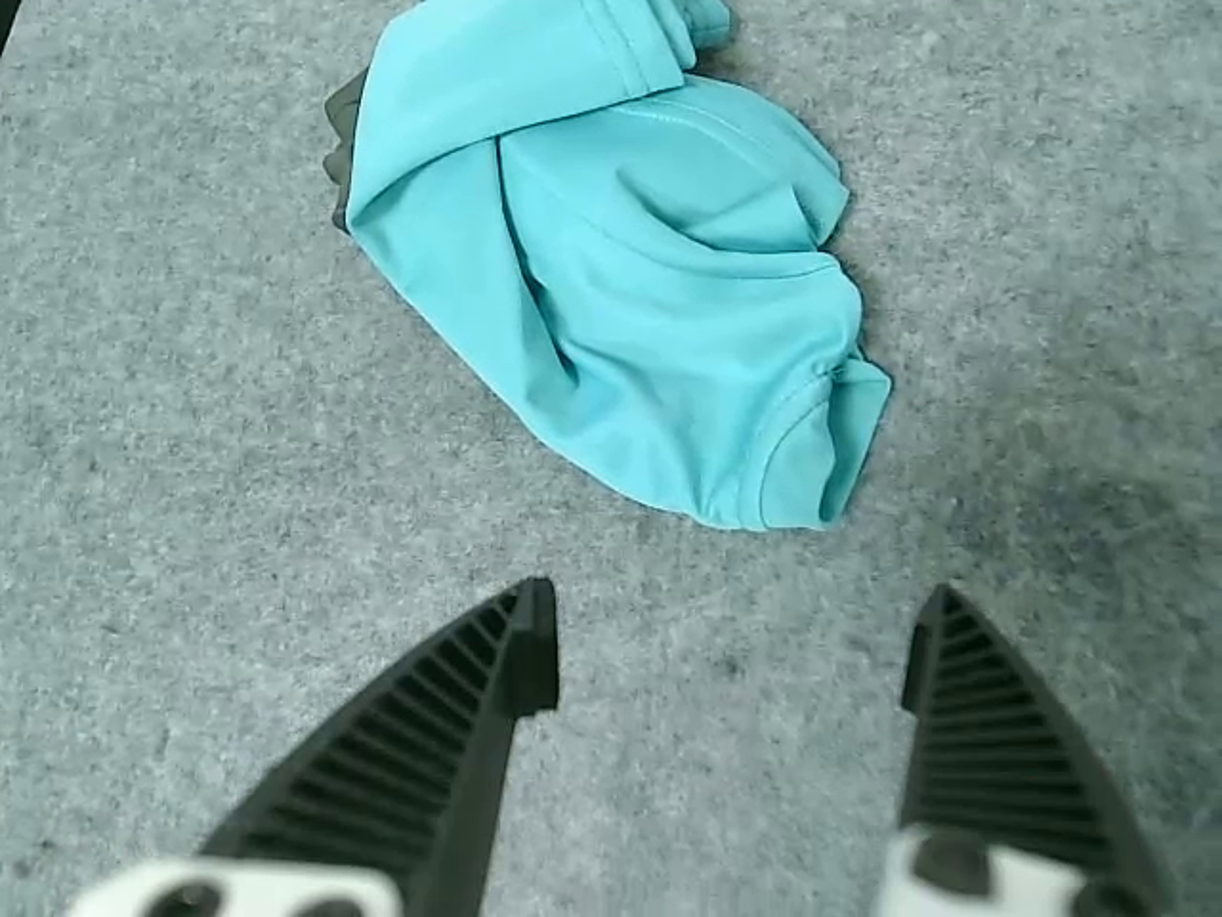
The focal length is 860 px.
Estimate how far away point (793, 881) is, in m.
0.26
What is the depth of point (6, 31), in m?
0.45
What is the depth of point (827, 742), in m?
0.27
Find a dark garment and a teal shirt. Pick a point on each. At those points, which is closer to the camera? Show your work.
Dark garment: pixel (348, 113), depth ≈ 33.0 cm
Teal shirt: pixel (631, 289), depth ≈ 27.3 cm
Depths: 27.3 < 33.0
Answer: teal shirt
